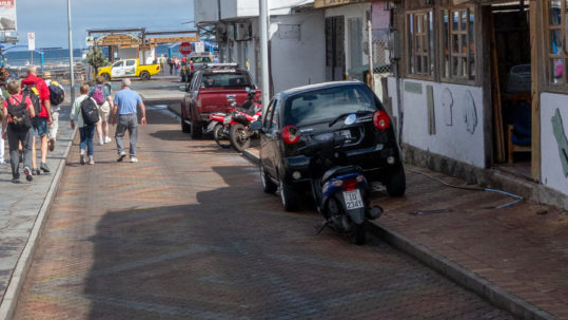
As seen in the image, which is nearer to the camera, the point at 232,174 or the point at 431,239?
the point at 431,239

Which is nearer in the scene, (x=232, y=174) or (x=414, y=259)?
(x=414, y=259)

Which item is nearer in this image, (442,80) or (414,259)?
(414,259)

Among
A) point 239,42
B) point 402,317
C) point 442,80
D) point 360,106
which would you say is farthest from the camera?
point 239,42

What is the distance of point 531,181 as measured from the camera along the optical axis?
12900 millimetres

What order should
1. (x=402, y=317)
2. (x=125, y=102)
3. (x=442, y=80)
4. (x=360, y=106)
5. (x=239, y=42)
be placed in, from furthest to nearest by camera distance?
1. (x=239, y=42)
2. (x=125, y=102)
3. (x=442, y=80)
4. (x=360, y=106)
5. (x=402, y=317)

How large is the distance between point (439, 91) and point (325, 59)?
1898 centimetres

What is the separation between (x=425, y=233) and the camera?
11.1 meters

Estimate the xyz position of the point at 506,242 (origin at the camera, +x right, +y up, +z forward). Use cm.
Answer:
(224, -83, 1047)

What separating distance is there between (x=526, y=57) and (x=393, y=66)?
175 inches

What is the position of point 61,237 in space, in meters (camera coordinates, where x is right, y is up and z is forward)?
(-2.74, -0.95, 12.44)

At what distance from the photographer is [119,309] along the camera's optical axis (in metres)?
8.40

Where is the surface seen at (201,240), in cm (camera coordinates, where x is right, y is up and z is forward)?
(-95, -92, 1173)

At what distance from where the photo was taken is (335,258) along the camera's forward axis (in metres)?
10.6

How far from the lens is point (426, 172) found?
16.9m

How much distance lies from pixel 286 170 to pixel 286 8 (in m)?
22.3

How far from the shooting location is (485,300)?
8514 mm

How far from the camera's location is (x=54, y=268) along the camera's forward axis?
10.4 m

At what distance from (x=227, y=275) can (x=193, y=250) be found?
1431 mm

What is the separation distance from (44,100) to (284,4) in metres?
18.2

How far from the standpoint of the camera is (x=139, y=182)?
1813 centimetres

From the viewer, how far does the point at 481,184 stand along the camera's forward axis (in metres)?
14.5

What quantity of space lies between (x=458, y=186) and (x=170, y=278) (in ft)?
20.7
